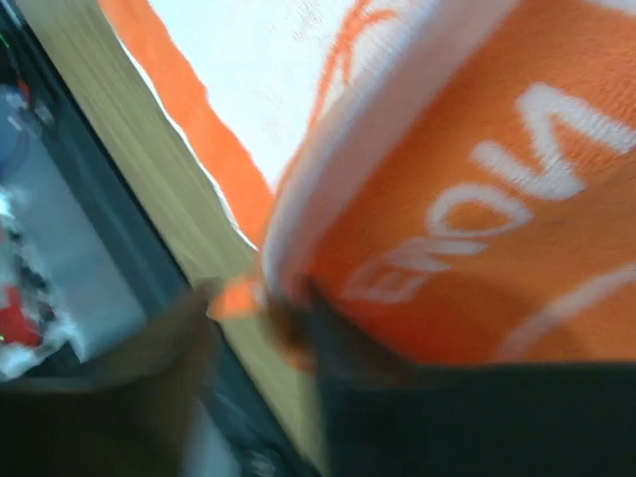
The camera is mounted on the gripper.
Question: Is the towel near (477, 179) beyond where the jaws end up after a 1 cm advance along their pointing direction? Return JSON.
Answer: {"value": true}

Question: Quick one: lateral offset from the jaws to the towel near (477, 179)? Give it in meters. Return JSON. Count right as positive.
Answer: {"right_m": 0.074}

